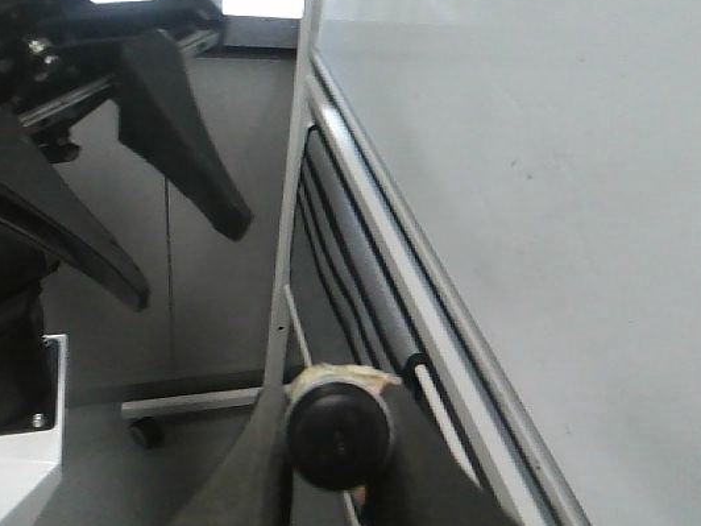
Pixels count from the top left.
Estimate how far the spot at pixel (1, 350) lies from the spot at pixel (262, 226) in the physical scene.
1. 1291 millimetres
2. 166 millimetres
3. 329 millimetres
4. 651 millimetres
4.
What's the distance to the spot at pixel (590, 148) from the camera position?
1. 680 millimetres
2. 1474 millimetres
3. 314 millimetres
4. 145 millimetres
3.
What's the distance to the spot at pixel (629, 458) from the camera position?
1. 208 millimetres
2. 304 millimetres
2.
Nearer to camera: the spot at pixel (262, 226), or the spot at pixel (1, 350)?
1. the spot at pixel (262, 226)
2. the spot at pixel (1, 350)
2.
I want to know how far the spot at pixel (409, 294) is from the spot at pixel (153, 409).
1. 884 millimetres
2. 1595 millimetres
1.
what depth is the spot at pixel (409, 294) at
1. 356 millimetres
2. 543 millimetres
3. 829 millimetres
2.
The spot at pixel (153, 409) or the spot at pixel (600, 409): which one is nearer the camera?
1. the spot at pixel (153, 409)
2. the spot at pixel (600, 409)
2.
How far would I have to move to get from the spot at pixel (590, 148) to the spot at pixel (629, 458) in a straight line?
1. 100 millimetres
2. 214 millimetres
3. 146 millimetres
3.
